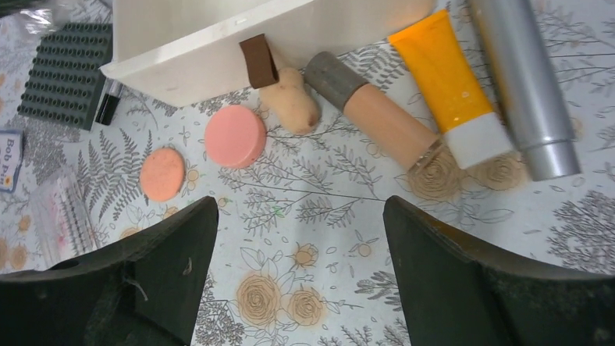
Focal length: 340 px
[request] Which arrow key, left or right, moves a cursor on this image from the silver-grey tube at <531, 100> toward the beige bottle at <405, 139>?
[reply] left
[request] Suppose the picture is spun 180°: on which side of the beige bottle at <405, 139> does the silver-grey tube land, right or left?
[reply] left
